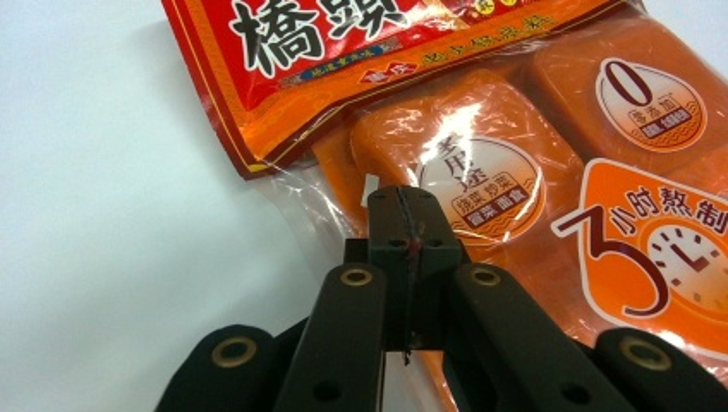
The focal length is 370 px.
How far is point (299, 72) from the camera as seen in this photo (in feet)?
0.412

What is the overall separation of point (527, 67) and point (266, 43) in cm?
8.4

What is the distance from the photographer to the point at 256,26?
4.98 inches

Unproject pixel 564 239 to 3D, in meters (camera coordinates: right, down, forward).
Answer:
(0.048, 0.008, 0.089)

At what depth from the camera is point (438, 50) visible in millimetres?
120

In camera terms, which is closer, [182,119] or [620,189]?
[620,189]

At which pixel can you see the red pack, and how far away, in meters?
(344, 52), 0.120 meters

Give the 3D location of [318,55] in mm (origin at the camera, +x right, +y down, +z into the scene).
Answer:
(-15, -48, 119)

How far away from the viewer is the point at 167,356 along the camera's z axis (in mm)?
103

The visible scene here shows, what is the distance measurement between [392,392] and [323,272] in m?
0.037

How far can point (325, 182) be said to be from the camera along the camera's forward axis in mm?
106

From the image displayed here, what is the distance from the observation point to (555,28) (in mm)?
130

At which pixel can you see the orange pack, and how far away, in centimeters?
(531, 172), 9.7 centimeters

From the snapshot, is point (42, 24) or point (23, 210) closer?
point (23, 210)

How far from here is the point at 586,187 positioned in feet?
0.310

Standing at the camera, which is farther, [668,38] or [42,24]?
[42,24]

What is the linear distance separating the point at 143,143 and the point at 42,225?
40 millimetres

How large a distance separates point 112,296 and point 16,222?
0.043 metres

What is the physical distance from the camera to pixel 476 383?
6.4 centimetres
